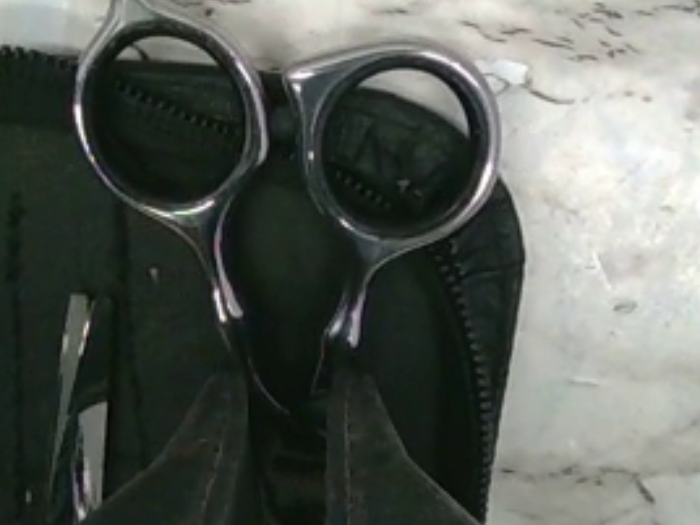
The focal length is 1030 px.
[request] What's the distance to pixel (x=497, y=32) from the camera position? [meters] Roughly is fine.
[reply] Roughly 0.14 m.
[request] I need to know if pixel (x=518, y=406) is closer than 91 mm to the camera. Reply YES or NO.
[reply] NO
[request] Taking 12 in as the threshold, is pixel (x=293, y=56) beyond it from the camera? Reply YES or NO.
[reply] NO
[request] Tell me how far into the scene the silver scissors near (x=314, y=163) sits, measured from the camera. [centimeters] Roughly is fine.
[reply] It's about 14 cm away.
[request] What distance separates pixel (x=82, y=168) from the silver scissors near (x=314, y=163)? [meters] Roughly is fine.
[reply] That's roughly 0.03 m.
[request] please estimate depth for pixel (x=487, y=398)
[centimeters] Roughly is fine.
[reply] 15 cm, roughly.
